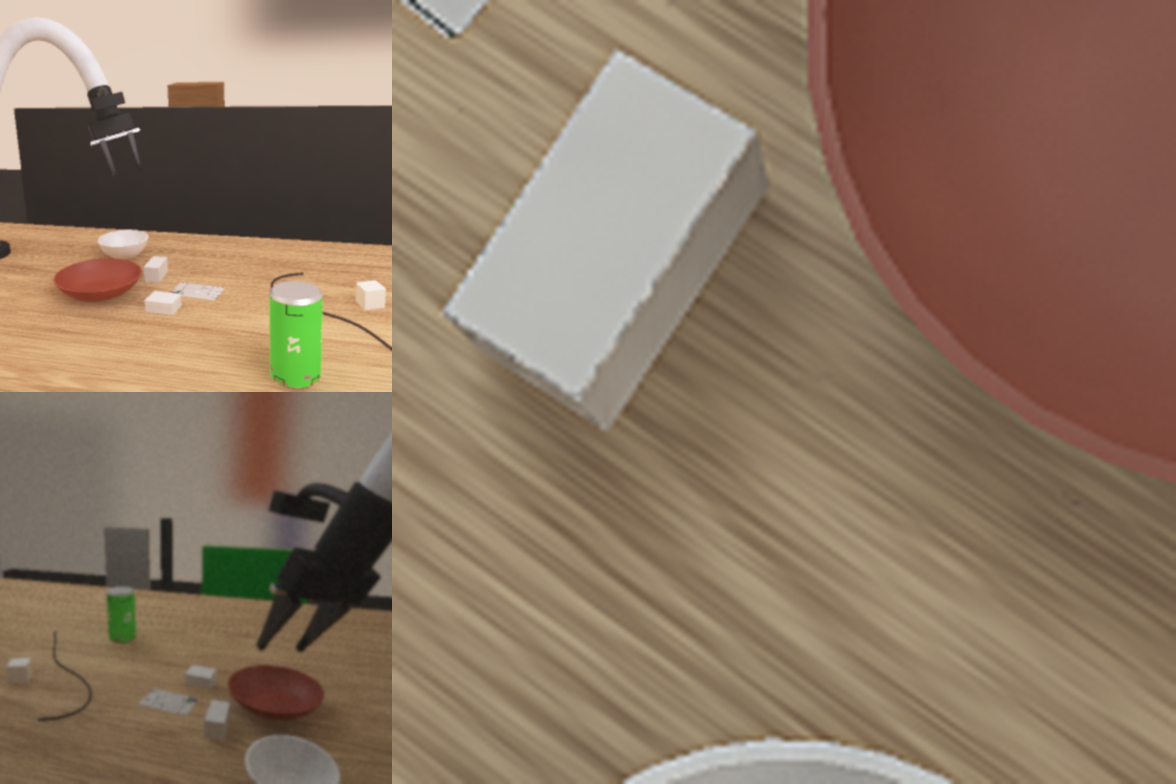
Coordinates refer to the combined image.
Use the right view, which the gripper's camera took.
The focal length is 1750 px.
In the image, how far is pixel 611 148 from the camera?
11.70 inches

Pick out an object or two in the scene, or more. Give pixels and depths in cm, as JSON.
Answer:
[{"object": "block", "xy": [611, 238], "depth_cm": 29.4}]

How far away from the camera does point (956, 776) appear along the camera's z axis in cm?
30.2

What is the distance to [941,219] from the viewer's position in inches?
12.02

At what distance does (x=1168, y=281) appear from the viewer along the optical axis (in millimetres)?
313
